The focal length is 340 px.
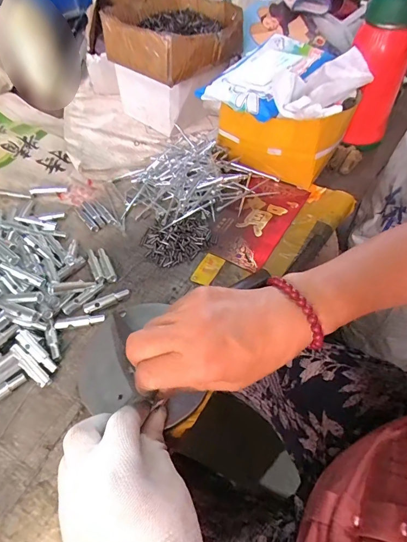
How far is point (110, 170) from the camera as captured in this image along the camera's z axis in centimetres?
51.2

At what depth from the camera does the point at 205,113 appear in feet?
1.97

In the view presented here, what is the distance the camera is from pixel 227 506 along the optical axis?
421 mm

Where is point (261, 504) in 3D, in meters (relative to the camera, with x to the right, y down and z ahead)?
(0.074, 0.299, 0.439)

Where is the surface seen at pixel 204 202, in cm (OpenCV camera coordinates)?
(0.1, -9.3, 46.9)

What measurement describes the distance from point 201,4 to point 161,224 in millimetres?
364

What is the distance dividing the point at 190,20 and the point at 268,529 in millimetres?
715

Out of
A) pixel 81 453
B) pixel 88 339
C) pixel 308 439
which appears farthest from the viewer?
pixel 308 439

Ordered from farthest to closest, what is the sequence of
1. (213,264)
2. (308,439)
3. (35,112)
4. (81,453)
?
(35,112)
(308,439)
(213,264)
(81,453)

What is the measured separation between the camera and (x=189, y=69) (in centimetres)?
47.0

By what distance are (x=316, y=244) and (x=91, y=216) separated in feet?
0.96

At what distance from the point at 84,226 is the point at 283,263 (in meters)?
0.26

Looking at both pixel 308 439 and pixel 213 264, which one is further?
pixel 308 439

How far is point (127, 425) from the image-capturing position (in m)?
0.25

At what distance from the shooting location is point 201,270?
40.4 centimetres

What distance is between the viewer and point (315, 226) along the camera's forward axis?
437mm

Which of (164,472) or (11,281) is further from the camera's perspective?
(11,281)

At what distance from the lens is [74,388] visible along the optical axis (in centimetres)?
32.4

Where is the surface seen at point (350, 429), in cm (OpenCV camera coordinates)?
(18.6, 20.1, 43.5)

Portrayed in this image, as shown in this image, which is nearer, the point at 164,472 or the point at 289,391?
the point at 164,472

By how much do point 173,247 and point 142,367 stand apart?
19.4 cm

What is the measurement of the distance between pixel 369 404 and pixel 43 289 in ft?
1.36

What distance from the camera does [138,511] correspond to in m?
0.21
